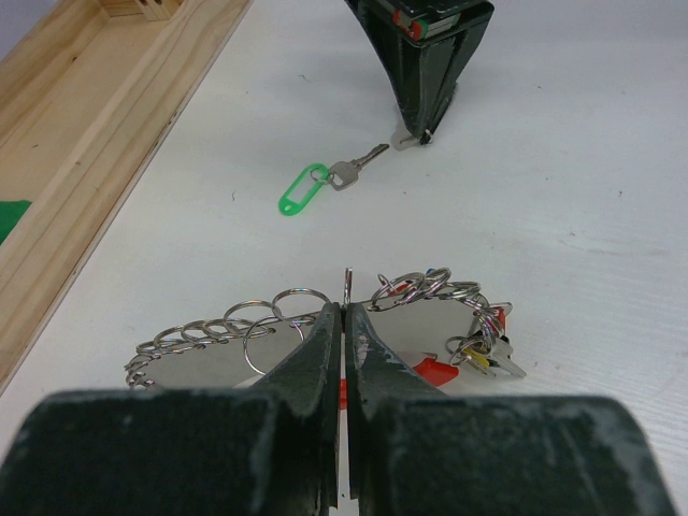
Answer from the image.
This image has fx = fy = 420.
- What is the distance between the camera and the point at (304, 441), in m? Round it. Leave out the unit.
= 0.04
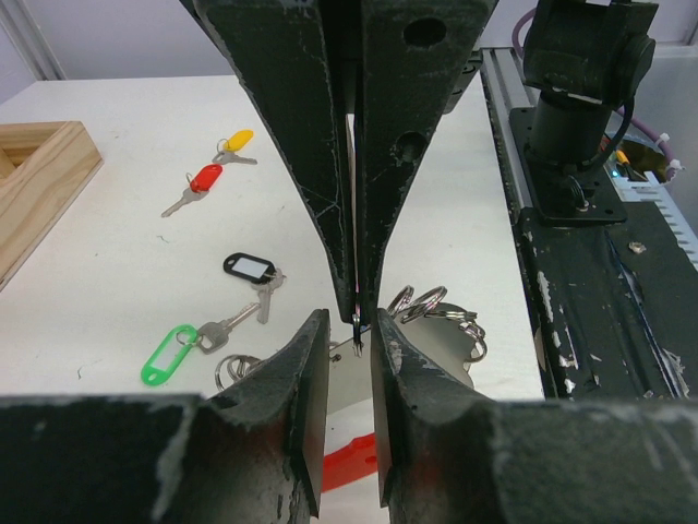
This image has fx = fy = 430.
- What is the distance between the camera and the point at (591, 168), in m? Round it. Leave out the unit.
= 0.38
